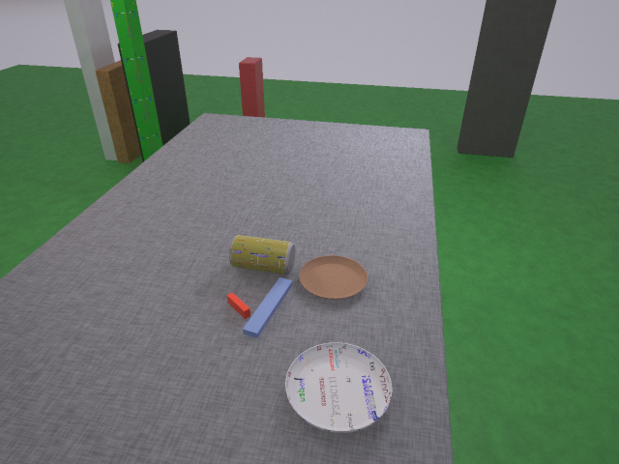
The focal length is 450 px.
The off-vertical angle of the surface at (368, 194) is 90 degrees.
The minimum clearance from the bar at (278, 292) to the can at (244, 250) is 10 millimetres.
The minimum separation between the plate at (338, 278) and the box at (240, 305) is 116 millimetres.
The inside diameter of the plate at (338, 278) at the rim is 131 millimetres.
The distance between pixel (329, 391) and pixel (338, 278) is 268 millimetres.
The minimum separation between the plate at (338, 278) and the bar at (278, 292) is 14 millimetres.
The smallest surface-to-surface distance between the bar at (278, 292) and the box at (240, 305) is 8 millimetres.
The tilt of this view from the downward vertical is 57 degrees.
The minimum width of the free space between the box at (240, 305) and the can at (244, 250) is 76 millimetres.
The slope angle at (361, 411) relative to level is 0 degrees.
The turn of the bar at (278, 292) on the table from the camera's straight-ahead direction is 21 degrees.
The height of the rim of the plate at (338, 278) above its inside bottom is 10 millimetres.
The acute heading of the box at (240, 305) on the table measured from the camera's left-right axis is 49 degrees.
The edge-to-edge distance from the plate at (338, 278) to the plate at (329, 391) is 114 millimetres.
